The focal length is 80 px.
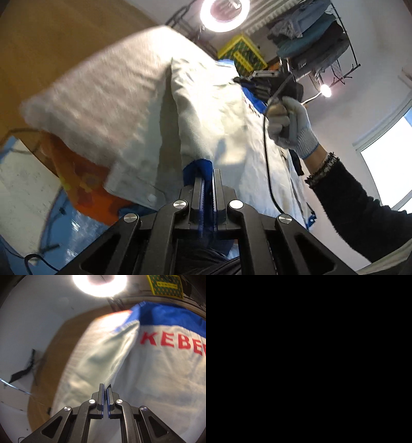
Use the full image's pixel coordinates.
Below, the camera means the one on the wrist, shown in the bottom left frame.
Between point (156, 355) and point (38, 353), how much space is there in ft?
7.695

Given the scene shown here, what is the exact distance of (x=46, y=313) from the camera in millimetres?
1451

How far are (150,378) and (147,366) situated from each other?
2.7 centimetres

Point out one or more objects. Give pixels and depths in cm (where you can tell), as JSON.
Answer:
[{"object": "wooden tabletop", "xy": [54, 359]}, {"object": "jacket", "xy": [147, 375], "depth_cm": 14.4}]

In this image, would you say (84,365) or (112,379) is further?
(84,365)

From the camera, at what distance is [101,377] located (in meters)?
0.196

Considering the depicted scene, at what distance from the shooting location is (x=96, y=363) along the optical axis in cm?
21.0

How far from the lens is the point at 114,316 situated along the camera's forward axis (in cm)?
33.3

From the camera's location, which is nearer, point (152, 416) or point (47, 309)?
point (152, 416)

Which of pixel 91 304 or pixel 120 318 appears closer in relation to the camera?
pixel 120 318

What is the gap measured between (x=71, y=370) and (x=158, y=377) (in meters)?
0.309

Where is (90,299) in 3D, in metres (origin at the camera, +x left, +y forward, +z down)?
(0.239, 1.181, -1.286)

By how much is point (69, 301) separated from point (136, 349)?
197.0 cm

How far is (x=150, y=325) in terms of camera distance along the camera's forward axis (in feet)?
0.584

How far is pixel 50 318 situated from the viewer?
5.262ft

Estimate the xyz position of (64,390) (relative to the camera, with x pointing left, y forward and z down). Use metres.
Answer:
(0.159, 0.289, 0.108)

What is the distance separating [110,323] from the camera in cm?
32.4

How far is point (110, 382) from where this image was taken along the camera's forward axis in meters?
0.118
